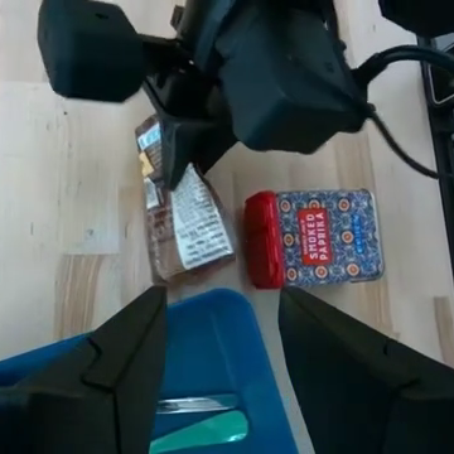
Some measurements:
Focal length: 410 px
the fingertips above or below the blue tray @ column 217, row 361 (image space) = above
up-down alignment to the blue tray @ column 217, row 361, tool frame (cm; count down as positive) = 12.7
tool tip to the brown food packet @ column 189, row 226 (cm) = 15.2
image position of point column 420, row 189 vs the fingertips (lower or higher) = higher
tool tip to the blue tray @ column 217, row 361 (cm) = 19.0
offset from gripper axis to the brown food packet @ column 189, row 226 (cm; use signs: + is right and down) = [-1.0, 3.0]
